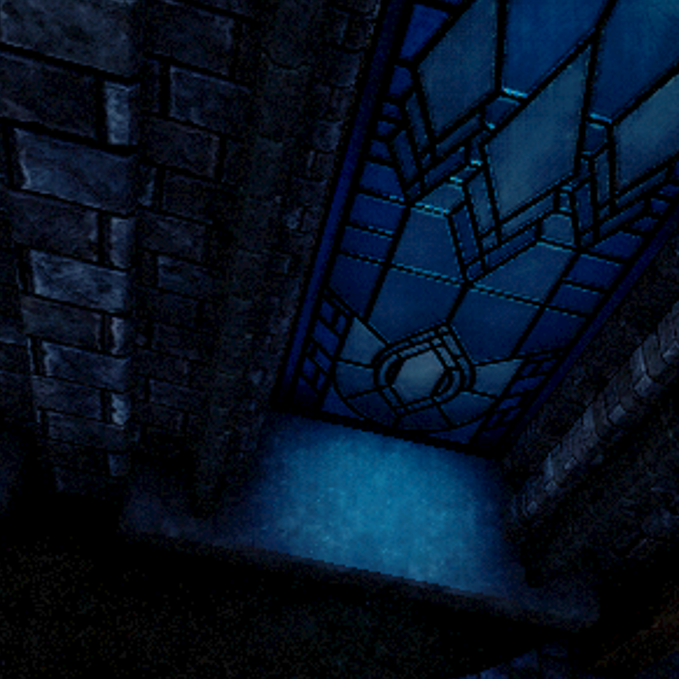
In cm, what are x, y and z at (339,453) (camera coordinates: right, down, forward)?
(0, 63, 392)

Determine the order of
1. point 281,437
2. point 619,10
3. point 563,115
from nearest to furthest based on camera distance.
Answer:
point 619,10 < point 563,115 < point 281,437

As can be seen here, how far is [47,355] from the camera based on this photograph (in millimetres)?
3113

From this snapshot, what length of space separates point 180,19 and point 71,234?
2.82 feet

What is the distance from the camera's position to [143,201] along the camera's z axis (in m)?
2.59

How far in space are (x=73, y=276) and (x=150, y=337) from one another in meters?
0.42

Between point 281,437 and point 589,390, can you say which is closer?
point 589,390

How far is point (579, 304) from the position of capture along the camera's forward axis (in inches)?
128

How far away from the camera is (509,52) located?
252 cm

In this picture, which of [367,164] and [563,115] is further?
[367,164]

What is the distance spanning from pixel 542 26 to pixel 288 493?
234cm

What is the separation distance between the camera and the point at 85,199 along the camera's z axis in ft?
8.27

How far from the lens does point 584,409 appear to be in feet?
11.7

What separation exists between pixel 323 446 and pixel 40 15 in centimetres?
242

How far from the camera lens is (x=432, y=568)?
366cm

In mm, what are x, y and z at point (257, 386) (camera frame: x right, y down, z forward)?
(-342, 213, 3127)

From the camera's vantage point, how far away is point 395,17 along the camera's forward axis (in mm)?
2486

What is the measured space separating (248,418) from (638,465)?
1.65m

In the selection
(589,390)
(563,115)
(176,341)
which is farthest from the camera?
(589,390)

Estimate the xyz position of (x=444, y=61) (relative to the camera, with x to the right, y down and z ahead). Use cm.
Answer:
(34, -89, 257)

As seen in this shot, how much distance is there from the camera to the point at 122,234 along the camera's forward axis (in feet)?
8.57

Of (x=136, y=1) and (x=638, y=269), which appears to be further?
(x=638, y=269)

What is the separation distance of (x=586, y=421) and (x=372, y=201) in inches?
53.1
